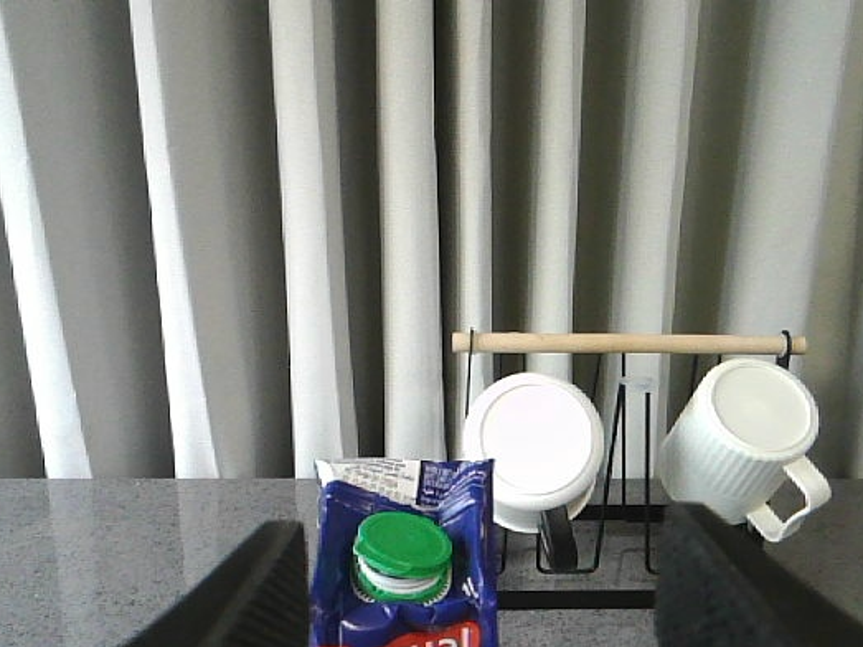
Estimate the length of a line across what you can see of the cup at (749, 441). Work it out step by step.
Physical span: about 8.8 cm
Edge pixels: (682, 413), (820, 472)
Apparent span = sqrt((820 - 682)^2 + (472 - 413)^2) = 150 px
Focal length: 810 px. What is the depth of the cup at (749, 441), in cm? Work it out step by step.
Depth = focal length * physical span / apparent span = 810 * 8.8 / 150 = 47.5 cm
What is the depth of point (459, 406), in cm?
72.4
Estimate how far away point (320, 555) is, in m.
0.249
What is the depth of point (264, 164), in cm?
68.8
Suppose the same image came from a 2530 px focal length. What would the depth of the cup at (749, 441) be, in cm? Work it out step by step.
Depth = focal length * physical span / apparent span = 2530 * 8.8 / 150 = 148.4 cm
